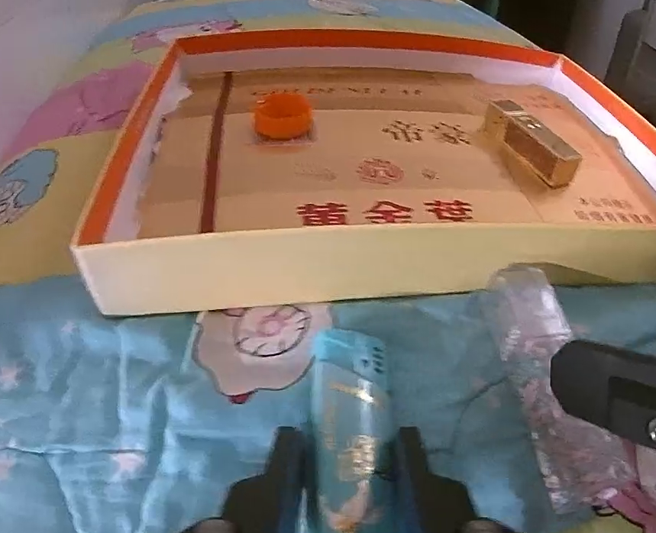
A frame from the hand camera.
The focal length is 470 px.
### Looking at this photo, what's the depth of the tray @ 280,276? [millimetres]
149 millimetres

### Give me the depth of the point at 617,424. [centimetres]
8.1 centimetres

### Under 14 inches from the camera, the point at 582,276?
yes

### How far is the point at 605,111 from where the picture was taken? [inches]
11.1 inches

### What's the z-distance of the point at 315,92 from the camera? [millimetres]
288 millimetres

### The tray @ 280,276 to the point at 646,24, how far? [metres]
1.626 metres

